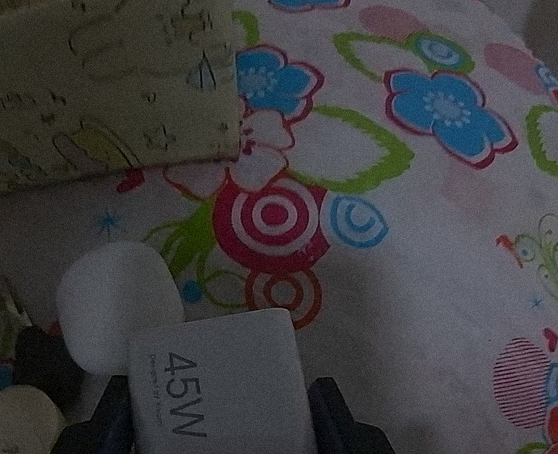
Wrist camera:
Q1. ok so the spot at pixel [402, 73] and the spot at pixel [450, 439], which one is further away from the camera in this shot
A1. Looks like the spot at pixel [402, 73].

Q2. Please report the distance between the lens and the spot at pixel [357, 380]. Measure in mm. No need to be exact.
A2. About 146 millimetres.

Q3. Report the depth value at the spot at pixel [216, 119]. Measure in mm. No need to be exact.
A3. It's 177 millimetres away.

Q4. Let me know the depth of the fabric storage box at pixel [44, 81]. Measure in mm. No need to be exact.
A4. Around 140 millimetres.

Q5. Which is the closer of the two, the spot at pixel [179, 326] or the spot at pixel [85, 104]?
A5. Should be the spot at pixel [179, 326].

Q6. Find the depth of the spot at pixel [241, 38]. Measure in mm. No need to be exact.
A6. That's 269 millimetres.

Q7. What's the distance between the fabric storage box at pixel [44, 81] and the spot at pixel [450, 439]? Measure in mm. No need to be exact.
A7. Looks like 202 millimetres.

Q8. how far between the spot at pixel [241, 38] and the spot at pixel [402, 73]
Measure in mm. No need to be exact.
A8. The distance is about 106 millimetres.

